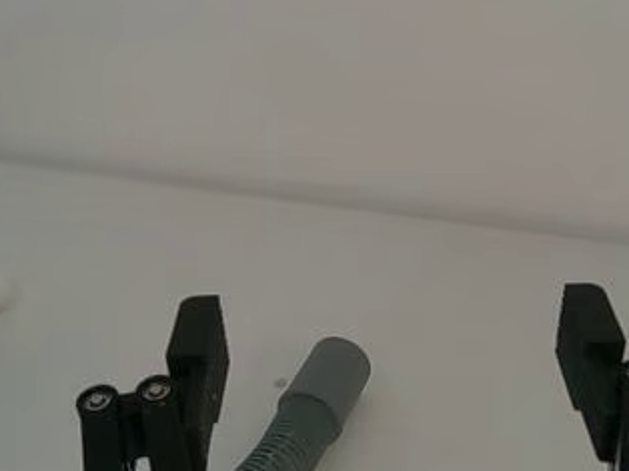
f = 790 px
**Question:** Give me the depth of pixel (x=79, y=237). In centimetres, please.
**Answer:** 45.8cm.

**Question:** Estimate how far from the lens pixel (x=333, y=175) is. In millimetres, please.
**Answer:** I'd say 493mm.

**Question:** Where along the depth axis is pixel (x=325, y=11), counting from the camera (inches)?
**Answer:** Roughly 17.1in from the viewpoint.

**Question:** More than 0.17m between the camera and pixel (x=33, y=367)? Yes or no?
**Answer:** yes

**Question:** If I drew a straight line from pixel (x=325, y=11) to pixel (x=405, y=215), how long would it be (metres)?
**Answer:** Roughly 0.133m.

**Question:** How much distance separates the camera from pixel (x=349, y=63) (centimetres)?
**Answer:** Somewhere near 44.9cm.

